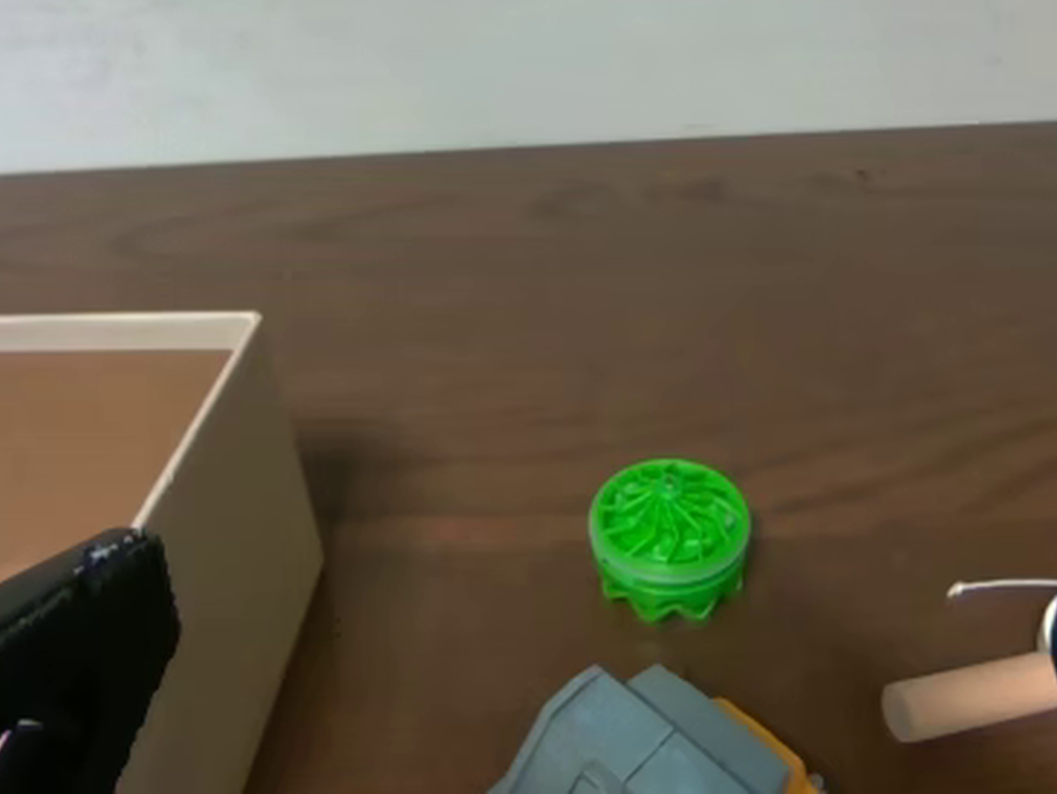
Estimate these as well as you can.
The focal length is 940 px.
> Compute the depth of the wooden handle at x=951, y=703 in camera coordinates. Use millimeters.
250
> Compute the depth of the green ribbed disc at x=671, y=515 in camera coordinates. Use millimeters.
297
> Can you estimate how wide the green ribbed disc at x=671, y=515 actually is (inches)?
1.9
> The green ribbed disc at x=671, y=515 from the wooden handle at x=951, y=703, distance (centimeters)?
9.4
